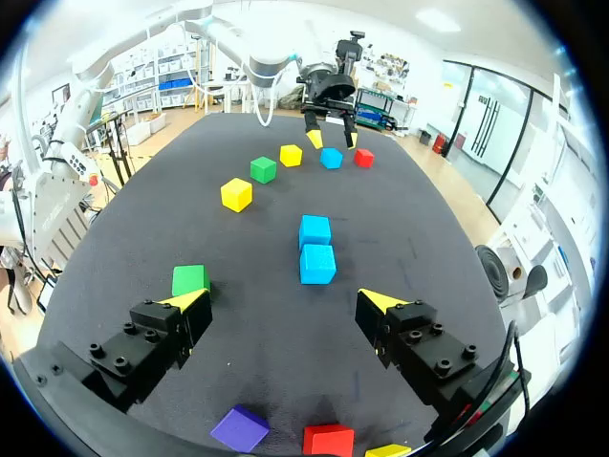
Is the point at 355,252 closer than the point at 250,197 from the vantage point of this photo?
Yes

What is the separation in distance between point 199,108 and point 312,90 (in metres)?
4.069

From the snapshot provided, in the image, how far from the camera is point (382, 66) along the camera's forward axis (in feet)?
9.928

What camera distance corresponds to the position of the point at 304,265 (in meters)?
0.195

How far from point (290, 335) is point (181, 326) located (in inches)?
4.70

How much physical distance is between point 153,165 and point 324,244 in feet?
1.193

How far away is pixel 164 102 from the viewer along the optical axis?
3120 millimetres

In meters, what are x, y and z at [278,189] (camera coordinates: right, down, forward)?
(-0.040, -0.060, 0.308)

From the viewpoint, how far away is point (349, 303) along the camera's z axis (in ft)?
0.641

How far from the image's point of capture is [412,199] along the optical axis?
0.365 metres

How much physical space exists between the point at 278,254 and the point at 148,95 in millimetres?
5328

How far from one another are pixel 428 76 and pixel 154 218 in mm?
5385

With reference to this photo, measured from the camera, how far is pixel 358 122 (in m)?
3.488

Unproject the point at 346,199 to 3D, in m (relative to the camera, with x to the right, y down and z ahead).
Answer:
(0.069, -0.047, 0.322)

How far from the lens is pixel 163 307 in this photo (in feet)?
0.210

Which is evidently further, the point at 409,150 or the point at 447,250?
the point at 409,150

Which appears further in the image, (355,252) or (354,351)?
(355,252)

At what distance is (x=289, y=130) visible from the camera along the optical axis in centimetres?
50.7

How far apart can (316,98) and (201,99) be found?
164.21 inches

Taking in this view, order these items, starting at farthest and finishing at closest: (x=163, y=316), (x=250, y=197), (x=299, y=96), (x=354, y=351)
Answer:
(x=299, y=96) > (x=250, y=197) > (x=354, y=351) > (x=163, y=316)

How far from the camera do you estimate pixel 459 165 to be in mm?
3124

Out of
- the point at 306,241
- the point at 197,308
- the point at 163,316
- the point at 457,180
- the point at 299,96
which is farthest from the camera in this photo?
the point at 299,96

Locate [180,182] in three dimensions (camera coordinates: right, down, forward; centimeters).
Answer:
(-20.6, -7.7, 28.5)
